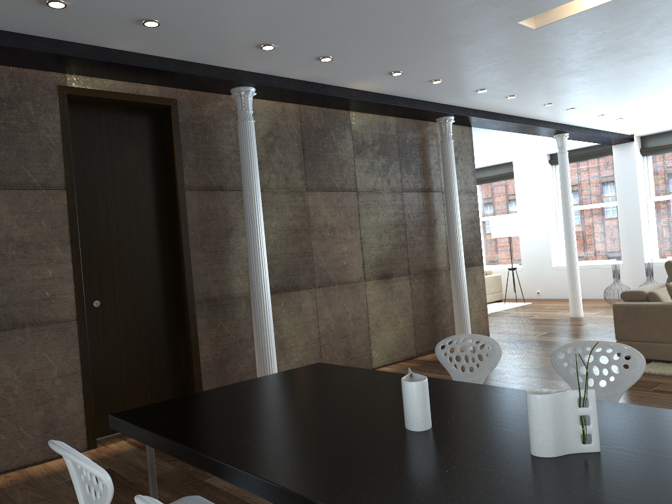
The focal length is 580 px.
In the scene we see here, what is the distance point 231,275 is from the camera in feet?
17.6

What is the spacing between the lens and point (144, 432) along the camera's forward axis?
7.37 feet

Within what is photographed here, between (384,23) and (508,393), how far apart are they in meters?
3.01

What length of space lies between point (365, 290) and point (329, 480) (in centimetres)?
492

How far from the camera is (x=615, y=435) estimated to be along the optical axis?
1.74 m

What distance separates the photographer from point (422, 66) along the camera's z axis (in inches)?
213

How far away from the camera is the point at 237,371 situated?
5358 mm

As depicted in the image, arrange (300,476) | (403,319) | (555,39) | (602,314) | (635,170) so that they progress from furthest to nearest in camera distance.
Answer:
(635,170), (602,314), (403,319), (555,39), (300,476)

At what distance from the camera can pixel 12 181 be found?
4215 millimetres

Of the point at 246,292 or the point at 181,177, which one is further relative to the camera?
the point at 246,292

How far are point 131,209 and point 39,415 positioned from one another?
1.79m

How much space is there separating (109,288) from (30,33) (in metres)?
2.02

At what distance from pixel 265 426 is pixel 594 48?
4807 mm

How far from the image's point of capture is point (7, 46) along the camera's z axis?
3853 millimetres

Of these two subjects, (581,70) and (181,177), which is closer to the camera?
(181,177)

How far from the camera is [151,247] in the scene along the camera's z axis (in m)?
5.12

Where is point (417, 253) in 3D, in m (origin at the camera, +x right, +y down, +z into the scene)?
(0.99, 0.02, 7.10)

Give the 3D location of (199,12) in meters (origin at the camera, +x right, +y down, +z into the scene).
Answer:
(-0.90, -1.57, 3.83)

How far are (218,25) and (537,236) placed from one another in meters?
9.60

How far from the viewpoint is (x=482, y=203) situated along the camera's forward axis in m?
13.5

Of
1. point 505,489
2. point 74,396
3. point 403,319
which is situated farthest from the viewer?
point 403,319

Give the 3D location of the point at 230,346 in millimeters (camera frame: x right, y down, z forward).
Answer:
(-963, 867, 5321)
